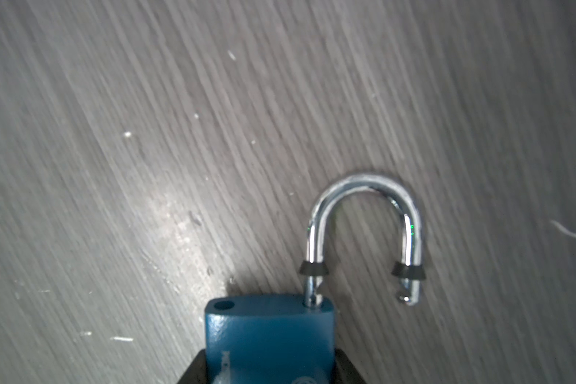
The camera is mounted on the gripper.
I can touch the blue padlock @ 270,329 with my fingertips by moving zero millimetres to the left, twenty-three millimetres up and six millimetres back.
